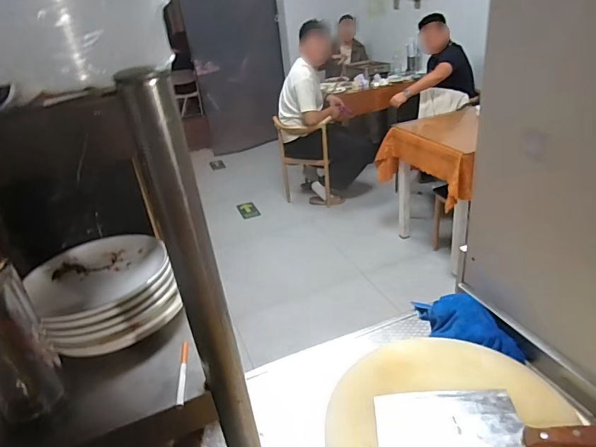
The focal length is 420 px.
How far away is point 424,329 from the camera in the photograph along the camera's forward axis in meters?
0.864

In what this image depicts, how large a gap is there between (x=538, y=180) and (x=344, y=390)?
0.477 m

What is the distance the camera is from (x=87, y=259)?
0.563 meters

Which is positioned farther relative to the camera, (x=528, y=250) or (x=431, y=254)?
(x=431, y=254)

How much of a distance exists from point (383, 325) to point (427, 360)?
0.629 ft

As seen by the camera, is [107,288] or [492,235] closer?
[107,288]

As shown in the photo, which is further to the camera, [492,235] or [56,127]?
[492,235]

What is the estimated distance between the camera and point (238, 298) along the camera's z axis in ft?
6.990

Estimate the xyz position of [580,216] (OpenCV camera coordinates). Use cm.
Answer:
(44.5, -1.2, 66.1)

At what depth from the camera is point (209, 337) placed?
1.267ft

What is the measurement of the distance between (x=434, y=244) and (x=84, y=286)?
246.4 centimetres

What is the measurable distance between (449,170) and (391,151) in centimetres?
55.0

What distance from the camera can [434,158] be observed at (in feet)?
6.976

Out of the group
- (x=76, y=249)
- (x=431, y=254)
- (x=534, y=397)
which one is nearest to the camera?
(x=76, y=249)

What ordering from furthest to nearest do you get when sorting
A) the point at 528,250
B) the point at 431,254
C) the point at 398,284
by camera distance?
the point at 431,254 > the point at 398,284 > the point at 528,250

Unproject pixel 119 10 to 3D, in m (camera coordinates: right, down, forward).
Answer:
(-0.148, -0.177, 0.349)

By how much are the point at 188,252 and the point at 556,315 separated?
66.6 centimetres

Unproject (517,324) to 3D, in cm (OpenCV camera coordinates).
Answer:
(41.3, 19.1, 79.2)

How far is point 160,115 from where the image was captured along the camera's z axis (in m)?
0.295

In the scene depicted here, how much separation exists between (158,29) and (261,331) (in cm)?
181.5

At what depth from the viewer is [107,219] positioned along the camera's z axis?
1.937ft

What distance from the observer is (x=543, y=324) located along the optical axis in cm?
74.3

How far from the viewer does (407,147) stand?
2409 millimetres
